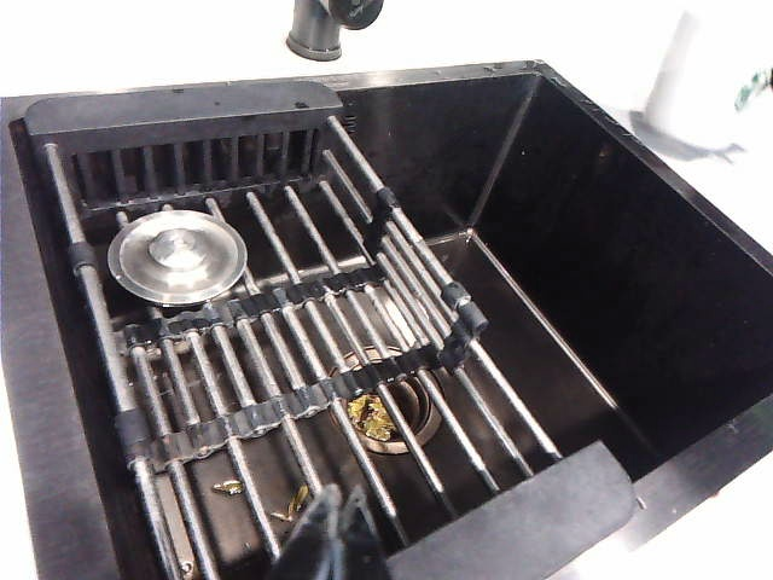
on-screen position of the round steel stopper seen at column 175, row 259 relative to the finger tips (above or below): above
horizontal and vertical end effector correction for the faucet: left by 2.3 inches; up by 2.2 inches
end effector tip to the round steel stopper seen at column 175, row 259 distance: 12.0 inches
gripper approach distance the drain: 12.0 inches
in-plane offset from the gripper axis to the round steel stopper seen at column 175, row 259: left by 5.5 inches; down by 3.0 inches
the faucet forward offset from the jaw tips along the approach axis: 17.0 inches
